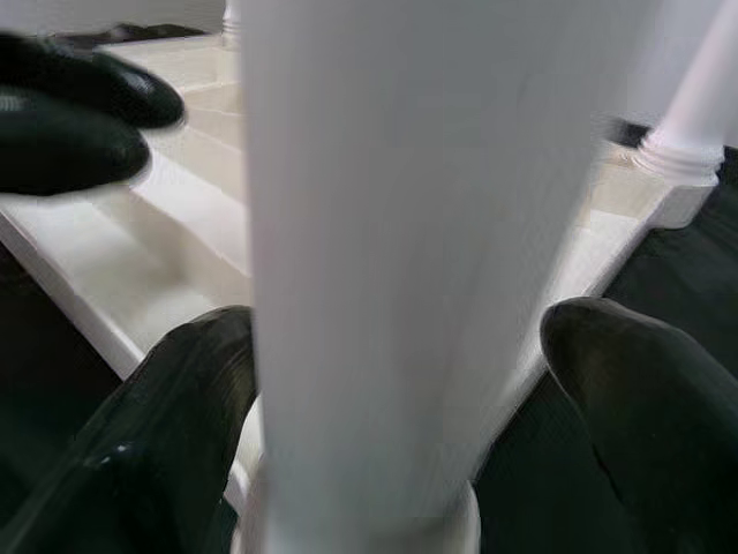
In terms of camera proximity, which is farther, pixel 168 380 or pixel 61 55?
pixel 61 55

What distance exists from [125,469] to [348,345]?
0.03 metres

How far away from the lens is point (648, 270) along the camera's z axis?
283mm

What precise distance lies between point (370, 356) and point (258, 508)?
0.159 feet

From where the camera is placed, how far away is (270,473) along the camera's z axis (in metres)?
0.09

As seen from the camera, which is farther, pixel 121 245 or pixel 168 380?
pixel 121 245

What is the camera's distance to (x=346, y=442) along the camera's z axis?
0.07 m

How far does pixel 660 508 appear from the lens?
0.204 ft

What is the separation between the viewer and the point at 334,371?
67 millimetres

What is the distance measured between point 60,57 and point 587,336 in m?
0.17

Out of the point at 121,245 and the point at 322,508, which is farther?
the point at 121,245

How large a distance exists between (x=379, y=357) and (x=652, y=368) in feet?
0.13

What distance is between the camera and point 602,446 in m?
0.08

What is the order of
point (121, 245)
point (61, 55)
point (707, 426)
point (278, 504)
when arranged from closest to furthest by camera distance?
point (707, 426) → point (278, 504) → point (61, 55) → point (121, 245)

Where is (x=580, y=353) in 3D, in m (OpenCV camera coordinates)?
(0.038, 0.015, 0.084)

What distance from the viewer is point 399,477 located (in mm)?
76

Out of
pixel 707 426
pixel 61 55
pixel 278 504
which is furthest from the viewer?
pixel 61 55

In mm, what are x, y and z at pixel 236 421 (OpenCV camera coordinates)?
(-21, 23, 73)

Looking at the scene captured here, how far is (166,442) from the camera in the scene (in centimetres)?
5.9

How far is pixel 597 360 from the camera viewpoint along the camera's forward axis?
78 millimetres

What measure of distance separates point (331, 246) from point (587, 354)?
5.2cm

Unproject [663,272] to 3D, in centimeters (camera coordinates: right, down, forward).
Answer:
(18.1, 0.1, 28.3)
